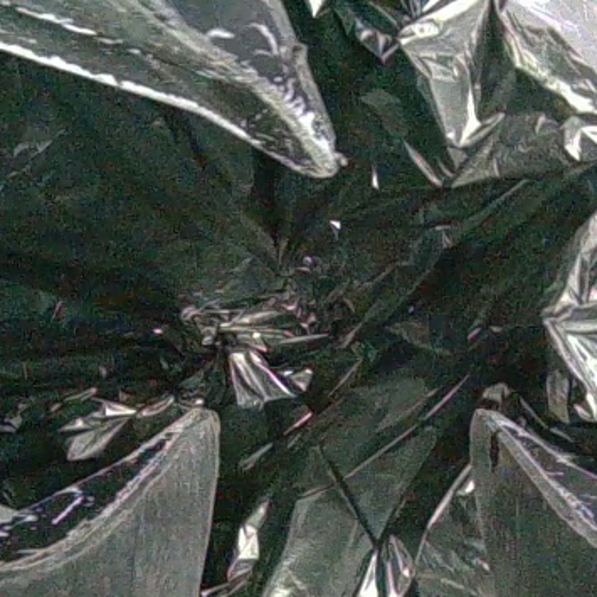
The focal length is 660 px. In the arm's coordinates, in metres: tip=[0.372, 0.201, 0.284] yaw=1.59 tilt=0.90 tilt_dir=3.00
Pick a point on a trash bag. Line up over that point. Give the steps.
Trash bag: at (106, 246)
Spot straight below the gripper: (285, 389)
Error right in the picture ≈ -0.068 m
Error up in the picture ≈ 0.055 m
Picture right, in the arm's axes = (cos(yaw), sin(yaw)) = (cos(1.59), sin(1.59)) = (-0.019, 1.000)
Picture up, in the arm's axes = (-sin(yaw), cos(yaw)) = (-1.000, -0.019)
Move = error right * picture right + error up * picture up = -0.068 * (-0.019, 1.000) + 0.055 * (-1.000, -0.019) = (-0.054, -0.069) m
Target = tip + move = (0.372, 0.201) + (-0.054, -0.069) = (0.318, 0.132) m
Length of the move = sqrt((-0.054)^2 + (-0.069)^2) = 0.088 m
Lined up before moving (within 0.02 m)? 0.088 >= 0.02, so no
